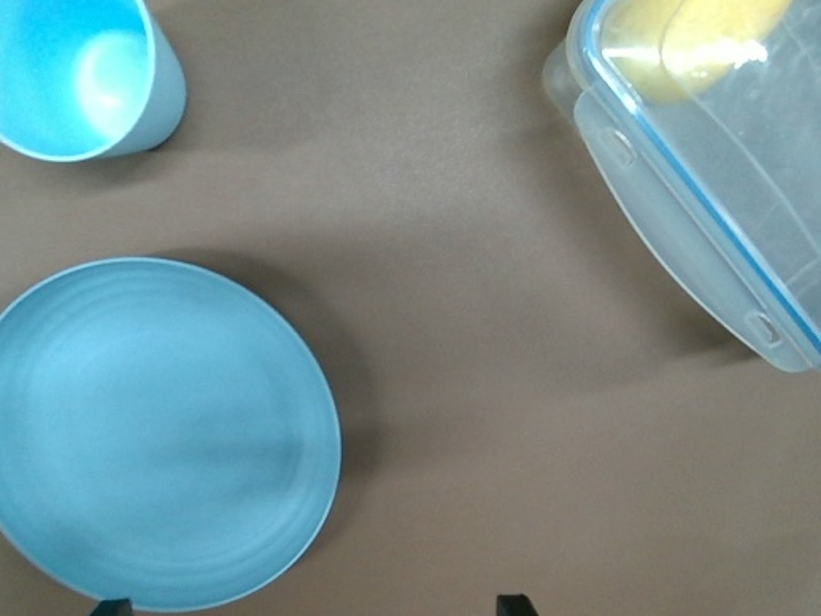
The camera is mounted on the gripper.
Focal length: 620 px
(1) Where would you grab the cup, its left or right side, to pull it in toward the middle of the image?
Solution: right
(2) Which side of centre, left or right, is the only one the cup is present in?
Solution: left
